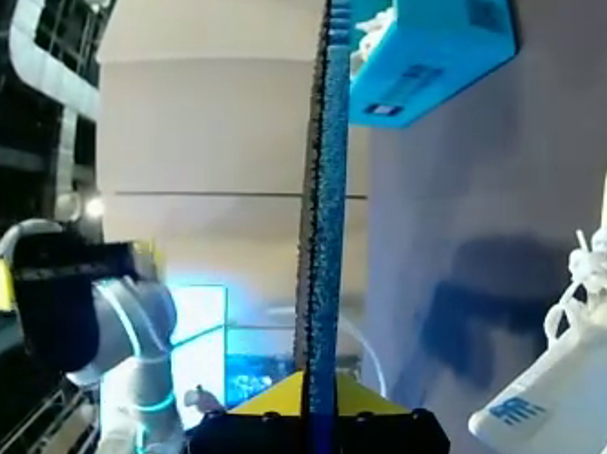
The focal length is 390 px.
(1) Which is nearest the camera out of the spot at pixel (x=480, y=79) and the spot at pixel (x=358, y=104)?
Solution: the spot at pixel (x=480, y=79)
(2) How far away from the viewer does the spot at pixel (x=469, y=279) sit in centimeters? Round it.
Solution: 45 centimeters
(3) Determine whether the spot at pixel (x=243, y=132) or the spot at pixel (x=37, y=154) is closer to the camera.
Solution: the spot at pixel (x=243, y=132)
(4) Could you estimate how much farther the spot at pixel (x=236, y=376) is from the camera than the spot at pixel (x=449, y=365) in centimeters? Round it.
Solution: 158 centimeters
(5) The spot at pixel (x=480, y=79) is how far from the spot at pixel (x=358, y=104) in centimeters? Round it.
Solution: 20 centimeters
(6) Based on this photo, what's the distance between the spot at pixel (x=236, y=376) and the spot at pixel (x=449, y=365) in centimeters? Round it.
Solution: 181 centimeters
